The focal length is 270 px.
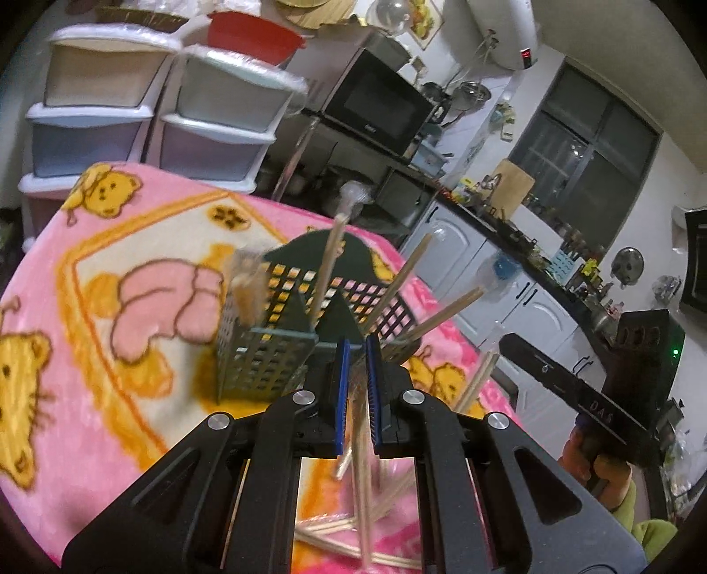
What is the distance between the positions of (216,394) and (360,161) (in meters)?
1.563

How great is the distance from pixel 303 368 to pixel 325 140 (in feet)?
4.190

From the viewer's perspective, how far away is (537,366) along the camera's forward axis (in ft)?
0.510

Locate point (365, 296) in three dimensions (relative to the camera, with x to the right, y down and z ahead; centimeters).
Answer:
(1.3, 1.7, 29.5)

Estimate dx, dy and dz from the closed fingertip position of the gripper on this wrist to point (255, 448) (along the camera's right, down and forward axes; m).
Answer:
(-0.024, 0.007, -0.075)

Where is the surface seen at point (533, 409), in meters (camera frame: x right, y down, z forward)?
(1.007, 0.716, 1.153)

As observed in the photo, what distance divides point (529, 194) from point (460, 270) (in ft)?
3.259

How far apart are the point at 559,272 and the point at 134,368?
2368 millimetres

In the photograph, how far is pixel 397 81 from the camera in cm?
72.2

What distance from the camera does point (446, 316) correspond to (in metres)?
0.236

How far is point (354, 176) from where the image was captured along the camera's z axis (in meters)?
1.118

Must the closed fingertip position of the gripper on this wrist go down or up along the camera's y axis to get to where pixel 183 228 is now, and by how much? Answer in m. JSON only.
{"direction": "up", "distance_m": 0.122}

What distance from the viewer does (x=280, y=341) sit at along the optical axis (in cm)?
19.0

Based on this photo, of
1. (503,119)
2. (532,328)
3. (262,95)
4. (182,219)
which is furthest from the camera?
(503,119)

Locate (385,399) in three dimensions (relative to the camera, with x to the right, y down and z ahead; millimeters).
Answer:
(10, 36, 78)

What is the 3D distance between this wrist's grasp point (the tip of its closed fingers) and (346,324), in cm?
12.3

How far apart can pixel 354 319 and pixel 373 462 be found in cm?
15.8

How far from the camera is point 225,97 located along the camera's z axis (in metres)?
0.480

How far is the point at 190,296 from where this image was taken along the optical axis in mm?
290

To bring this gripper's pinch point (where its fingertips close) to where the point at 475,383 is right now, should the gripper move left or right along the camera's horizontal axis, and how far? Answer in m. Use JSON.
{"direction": "right", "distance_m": 0.092}

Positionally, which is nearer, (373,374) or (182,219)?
(373,374)

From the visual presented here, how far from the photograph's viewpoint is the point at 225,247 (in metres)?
0.399

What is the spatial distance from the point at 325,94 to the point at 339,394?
2.786 ft

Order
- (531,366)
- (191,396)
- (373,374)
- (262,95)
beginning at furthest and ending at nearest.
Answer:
(262,95) → (191,396) → (531,366) → (373,374)

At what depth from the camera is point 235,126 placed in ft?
1.862

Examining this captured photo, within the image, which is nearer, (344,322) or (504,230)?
(344,322)

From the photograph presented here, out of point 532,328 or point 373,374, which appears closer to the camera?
point 373,374
